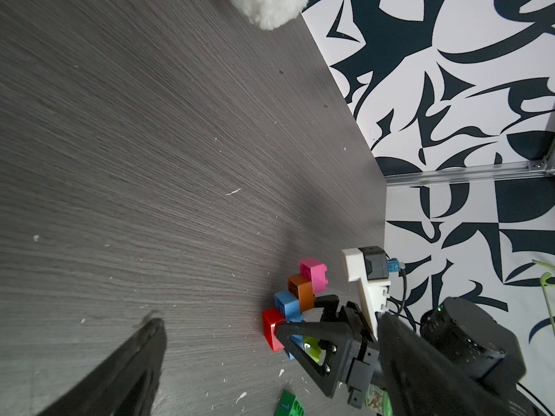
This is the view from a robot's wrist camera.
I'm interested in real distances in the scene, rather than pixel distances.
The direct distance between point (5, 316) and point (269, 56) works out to 0.352 metres.
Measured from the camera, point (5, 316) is 0.124 metres away.
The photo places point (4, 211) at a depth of 0.123 metres.
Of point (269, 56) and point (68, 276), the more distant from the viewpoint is point (269, 56).
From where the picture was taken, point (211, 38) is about 0.240 metres away.
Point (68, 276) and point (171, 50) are 0.189 metres apart.
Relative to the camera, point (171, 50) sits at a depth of 0.204 metres.
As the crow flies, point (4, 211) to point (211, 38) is 0.223 metres.
